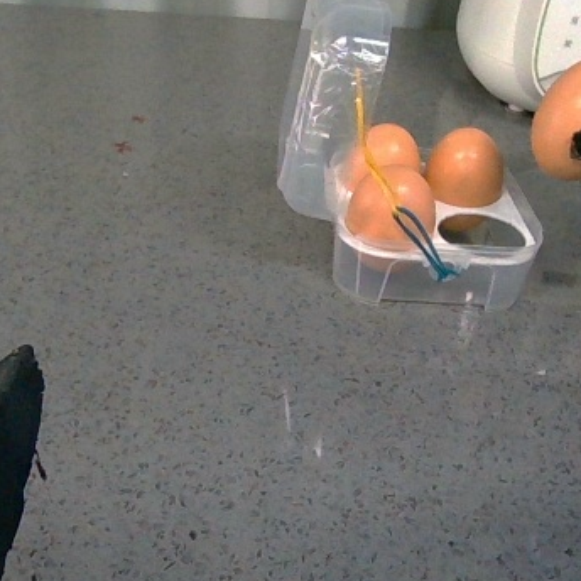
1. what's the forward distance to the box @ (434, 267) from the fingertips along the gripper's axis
about 7.1in
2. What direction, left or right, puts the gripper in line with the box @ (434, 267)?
right
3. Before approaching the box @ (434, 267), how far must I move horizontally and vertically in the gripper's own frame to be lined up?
right by 2.9in, down by 3.9in
